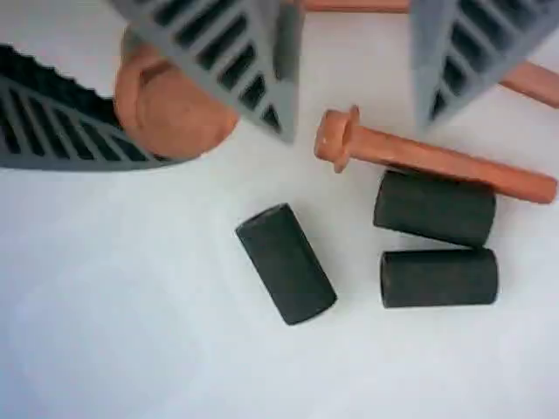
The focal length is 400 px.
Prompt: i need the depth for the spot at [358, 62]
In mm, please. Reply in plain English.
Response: In camera coordinates, the spot at [358, 62] has a depth of 257 mm.

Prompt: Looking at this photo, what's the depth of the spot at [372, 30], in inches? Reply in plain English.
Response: In camera coordinates, the spot at [372, 30] has a depth of 10.1 in.

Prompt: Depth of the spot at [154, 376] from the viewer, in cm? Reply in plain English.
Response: From the viewpoint of this photo, the spot at [154, 376] is 24.5 cm away.

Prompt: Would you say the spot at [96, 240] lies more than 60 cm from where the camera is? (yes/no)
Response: no

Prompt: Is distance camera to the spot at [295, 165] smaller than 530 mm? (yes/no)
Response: yes

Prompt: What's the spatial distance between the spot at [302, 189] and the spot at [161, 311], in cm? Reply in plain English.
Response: Going straight from the spot at [302, 189] to the spot at [161, 311] covers 11.7 cm.

